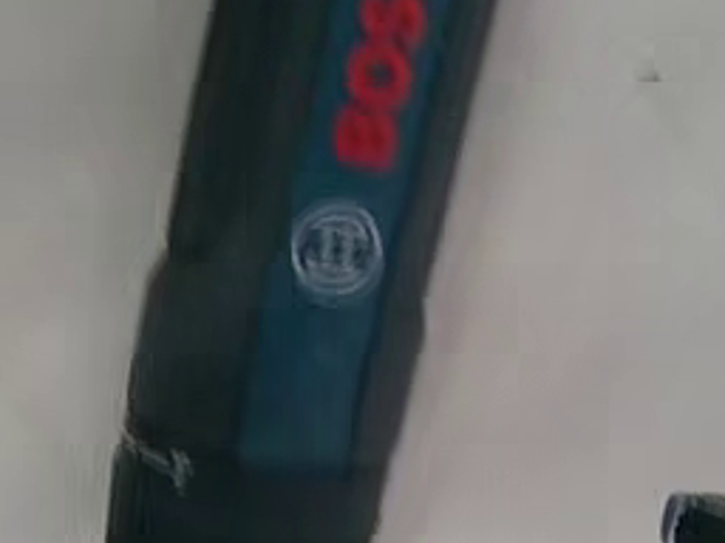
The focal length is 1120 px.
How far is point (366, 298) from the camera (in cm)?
13.6
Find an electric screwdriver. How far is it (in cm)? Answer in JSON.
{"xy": [332, 258], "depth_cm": 13.4}
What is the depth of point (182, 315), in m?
0.14
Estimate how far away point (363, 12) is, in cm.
12.7
